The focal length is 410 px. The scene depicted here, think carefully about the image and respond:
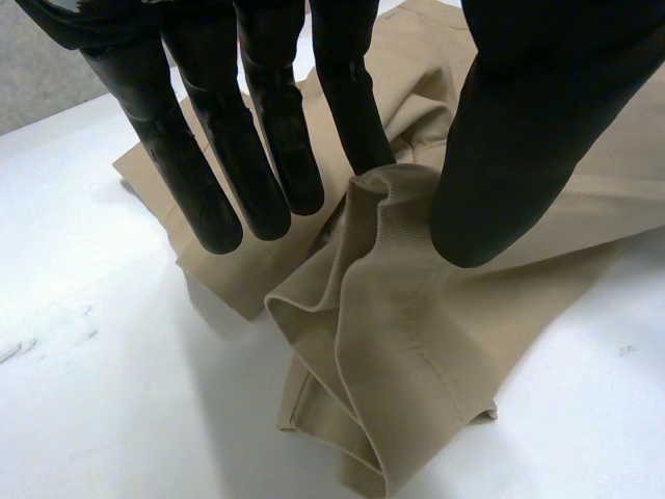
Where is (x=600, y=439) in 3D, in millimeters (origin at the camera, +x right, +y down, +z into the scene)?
(103, 72, 156)

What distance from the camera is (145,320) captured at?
0.230 meters

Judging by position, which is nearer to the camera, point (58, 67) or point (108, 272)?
point (108, 272)

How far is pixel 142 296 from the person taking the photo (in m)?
0.245

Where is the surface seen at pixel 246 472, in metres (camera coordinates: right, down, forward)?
(-0.035, 0.089, 0.165)

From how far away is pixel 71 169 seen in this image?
43.9 centimetres

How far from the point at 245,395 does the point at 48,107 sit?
0.691m

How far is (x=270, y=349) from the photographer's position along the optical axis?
201 mm

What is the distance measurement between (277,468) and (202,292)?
11.0 centimetres

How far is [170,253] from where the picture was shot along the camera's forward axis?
0.878 ft

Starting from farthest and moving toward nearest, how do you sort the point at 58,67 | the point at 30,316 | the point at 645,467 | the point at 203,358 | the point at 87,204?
the point at 58,67 → the point at 87,204 → the point at 30,316 → the point at 203,358 → the point at 645,467

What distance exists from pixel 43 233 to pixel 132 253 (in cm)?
12.5

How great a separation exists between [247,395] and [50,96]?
69.0cm

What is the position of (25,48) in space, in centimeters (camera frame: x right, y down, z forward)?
(-45.8, -30.4, 60.1)

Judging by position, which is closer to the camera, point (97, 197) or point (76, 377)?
point (76, 377)

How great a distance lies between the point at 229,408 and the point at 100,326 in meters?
0.106

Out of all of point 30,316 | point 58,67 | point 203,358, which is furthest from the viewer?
point 58,67

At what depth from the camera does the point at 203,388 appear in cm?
19.1

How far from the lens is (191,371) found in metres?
0.199

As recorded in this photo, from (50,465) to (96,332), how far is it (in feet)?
0.238

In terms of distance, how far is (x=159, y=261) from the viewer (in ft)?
0.873

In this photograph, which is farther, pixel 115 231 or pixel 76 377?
pixel 115 231

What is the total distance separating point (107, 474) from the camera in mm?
172
